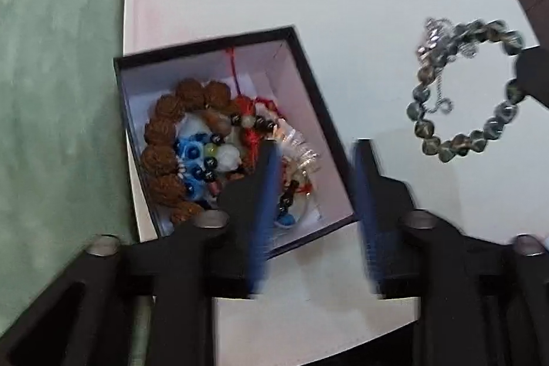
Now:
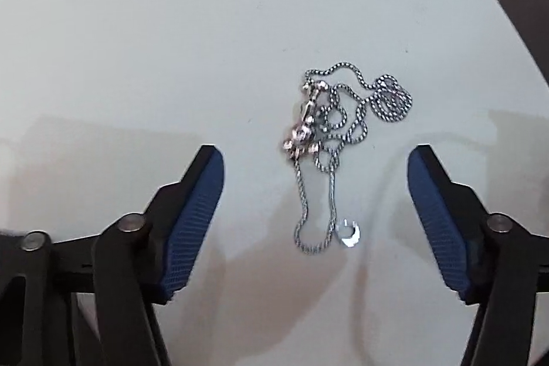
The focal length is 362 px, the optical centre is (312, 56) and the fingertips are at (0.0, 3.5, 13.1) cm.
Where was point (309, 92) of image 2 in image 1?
[430, 27]
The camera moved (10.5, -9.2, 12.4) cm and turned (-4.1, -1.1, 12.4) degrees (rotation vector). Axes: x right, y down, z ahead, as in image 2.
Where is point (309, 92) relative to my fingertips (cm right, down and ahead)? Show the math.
Same point in image 1: (430, 27)
Lens distortion: small
Corrected for the turn = (430, 27) rotated by (4.1, 1.1, -12.4) degrees = (427, -25)
Disparity in x = 427 − 309 = 118 px
Pixels from centre = 427 − 312 = 115 px
Depth = (focal length × move right − pixels from centre × move ahead) ÷ disparity = (362 × 10.5 − 115 × 12.4) ÷ 118 = (3801 − 1426) ÷ 118 = 2375 ÷ 118 = 20.1 cm
Right of the camera = (x − centre x) × depth ÷ focal length = (309 − 312) × 20.1 ÷ 362 = -0.2 cm
Down from the camera = (y − centre y) × depth ÷ focal length = (92 − 56) × 20.1 ÷ 362 = 2.0 cm
From the fingertips = (right, down, depth) − fingertips = (-0.2, 2.0, 20.1) − (0.0, 3.5, 13.1) = (-0.2, -1.5, 7.0) cm
Would closing now pinch that exact spot? no
